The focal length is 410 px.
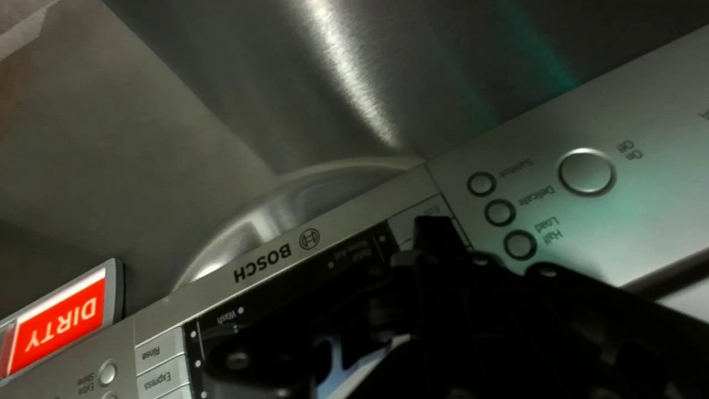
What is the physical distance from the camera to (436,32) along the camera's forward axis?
27.7 centimetres

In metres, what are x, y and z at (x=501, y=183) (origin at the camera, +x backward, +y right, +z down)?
(-0.189, 0.067, -0.008)

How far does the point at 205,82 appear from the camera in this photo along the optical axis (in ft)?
1.164

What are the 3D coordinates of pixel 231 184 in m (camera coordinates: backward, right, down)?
(-0.278, -0.085, -0.011)

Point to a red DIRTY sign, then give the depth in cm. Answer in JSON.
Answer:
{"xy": [60, 327], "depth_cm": 25.8}

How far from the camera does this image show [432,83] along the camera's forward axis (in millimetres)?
256

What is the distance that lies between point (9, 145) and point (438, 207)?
483mm

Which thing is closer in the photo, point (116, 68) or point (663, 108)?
point (663, 108)

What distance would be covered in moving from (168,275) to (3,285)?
16.1cm

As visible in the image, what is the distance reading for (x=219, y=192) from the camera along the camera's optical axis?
27.8 cm

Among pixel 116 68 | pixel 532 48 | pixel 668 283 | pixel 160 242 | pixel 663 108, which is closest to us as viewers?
pixel 668 283

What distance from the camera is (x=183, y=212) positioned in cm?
28.1

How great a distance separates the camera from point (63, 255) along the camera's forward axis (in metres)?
0.304

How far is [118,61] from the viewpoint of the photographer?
0.444 meters

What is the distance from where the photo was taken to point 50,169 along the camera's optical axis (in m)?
0.377

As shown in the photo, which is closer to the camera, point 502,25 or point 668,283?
point 668,283

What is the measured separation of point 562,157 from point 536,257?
1.96 inches

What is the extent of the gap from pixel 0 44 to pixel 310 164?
823 millimetres
